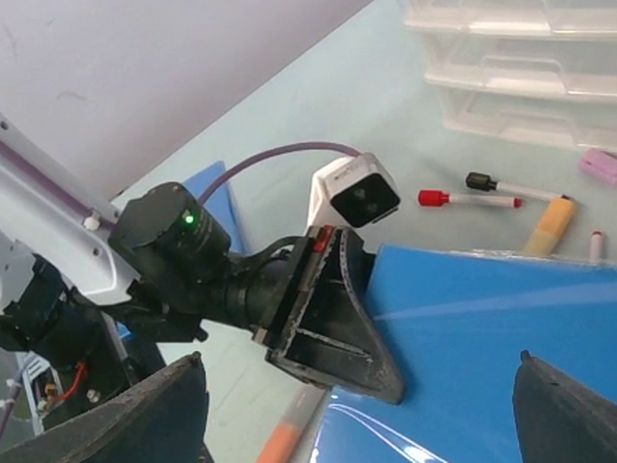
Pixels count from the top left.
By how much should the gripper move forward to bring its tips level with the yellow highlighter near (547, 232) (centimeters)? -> Moving straight along its axis, the tool tip reaches the level of the yellow highlighter near (547, 232) after 29.5 cm.
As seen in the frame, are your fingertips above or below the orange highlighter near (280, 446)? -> In the frame, the fingertips are above the orange highlighter near (280, 446).
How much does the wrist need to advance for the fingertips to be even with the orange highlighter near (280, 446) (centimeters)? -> The orange highlighter near (280, 446) lies ahead of the gripper tips, along the gripper axis, by 14.1 cm.
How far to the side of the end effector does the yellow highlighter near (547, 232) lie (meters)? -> The arm's lateral step to align the jaws with the yellow highlighter near (547, 232) is 0.162 m to the right.
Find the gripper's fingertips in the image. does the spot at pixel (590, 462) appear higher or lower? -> In the image, the spot at pixel (590, 462) appears lower than the gripper's fingertips.
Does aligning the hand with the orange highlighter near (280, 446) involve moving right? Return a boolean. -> False
